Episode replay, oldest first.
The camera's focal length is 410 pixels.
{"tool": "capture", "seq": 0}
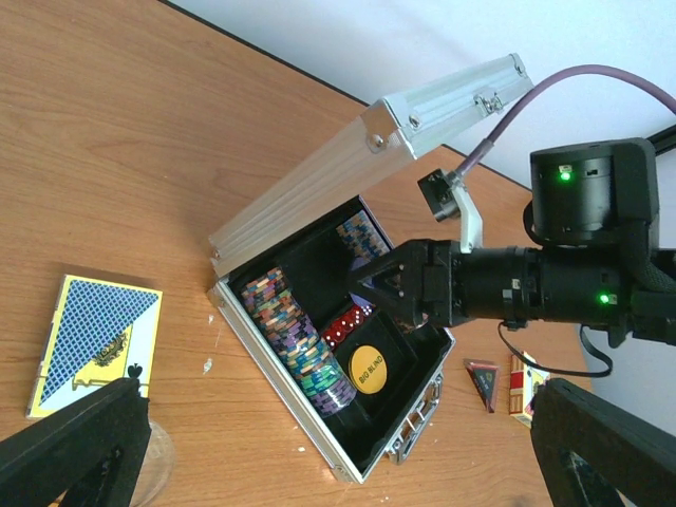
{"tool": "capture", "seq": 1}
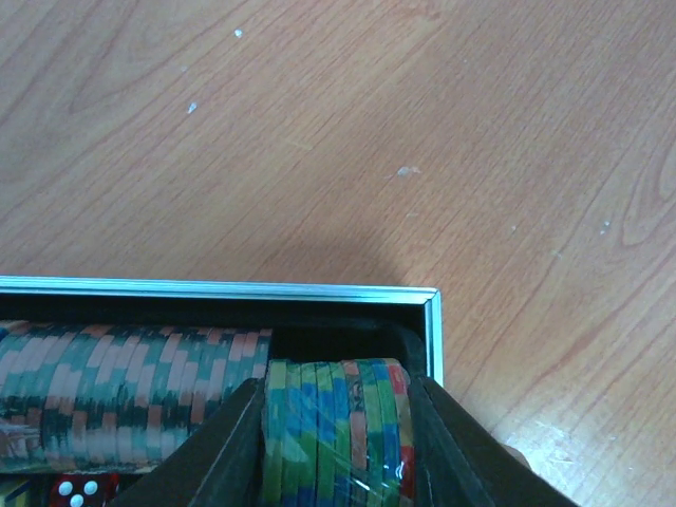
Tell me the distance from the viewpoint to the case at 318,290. It's roughly 11.7 cm from the lens.
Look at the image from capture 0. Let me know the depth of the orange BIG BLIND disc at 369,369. Roughly 41.8 cm from the viewpoint.
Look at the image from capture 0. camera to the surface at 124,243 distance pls Its depth is about 32.7 cm.
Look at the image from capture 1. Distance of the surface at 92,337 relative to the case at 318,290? About 6.1 cm, straight-line.
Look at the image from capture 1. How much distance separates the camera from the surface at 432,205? Somewhere near 15.7 cm.
